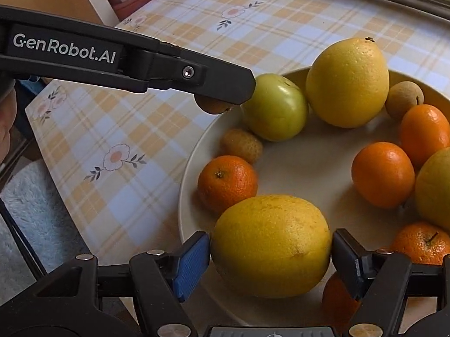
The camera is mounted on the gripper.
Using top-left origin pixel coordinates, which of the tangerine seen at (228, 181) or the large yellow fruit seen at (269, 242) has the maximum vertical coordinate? The large yellow fruit.
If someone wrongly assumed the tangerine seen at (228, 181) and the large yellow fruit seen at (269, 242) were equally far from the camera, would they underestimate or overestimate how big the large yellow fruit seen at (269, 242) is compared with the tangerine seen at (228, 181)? Overestimate.
